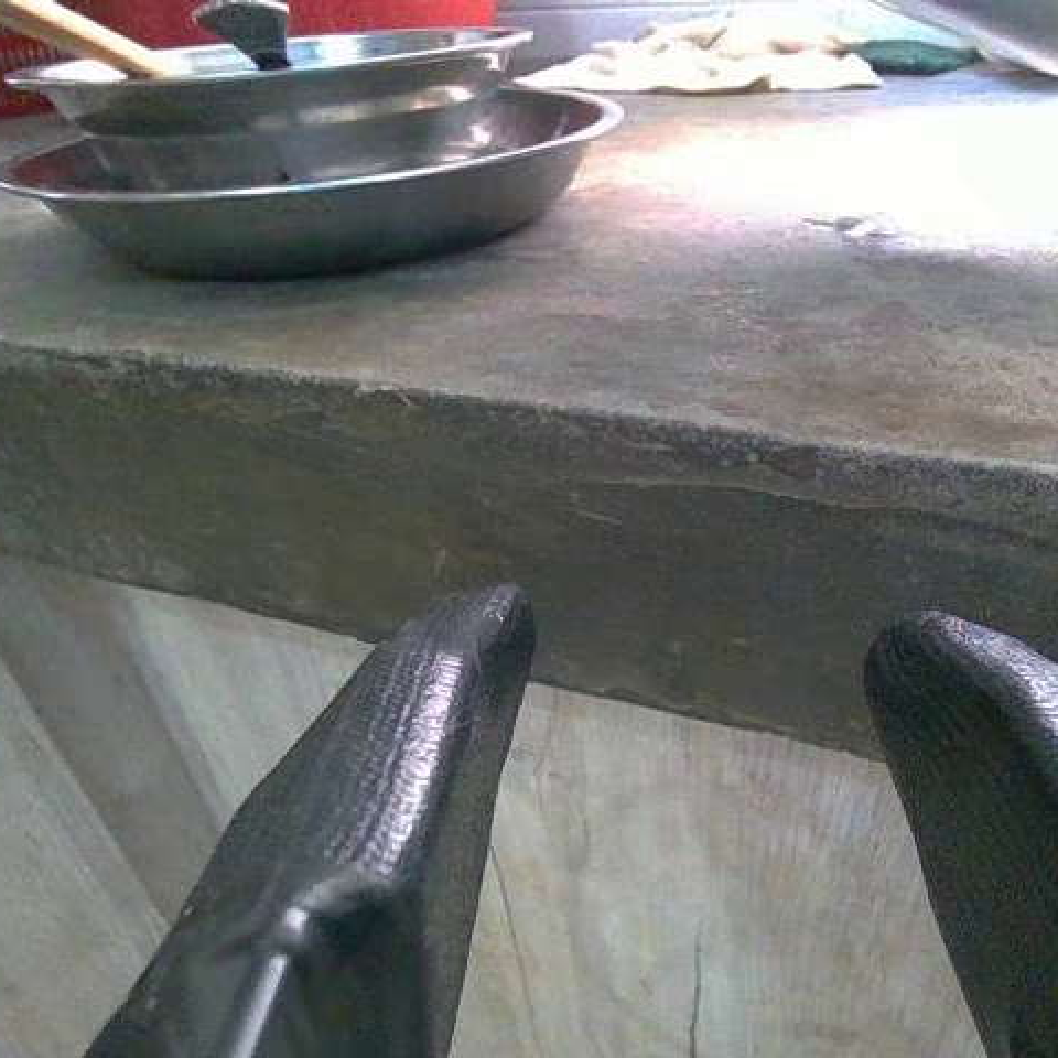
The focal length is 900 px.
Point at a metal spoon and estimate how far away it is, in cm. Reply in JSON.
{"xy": [265, 34], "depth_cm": 20.9}
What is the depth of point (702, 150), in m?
0.368
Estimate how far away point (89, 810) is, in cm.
35.7
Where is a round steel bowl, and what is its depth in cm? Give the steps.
Location: (490, 181)
Edge pixels: (72, 222), (578, 161)
Span in pixels = √((578 - 72)² + (222 - 161)²) = 510 px
True span ≈ 13.7 cm
Distance = focal length × true span / span in pixels = 900 × 13.7 / 510 = 24.2 cm
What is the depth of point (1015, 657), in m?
0.082
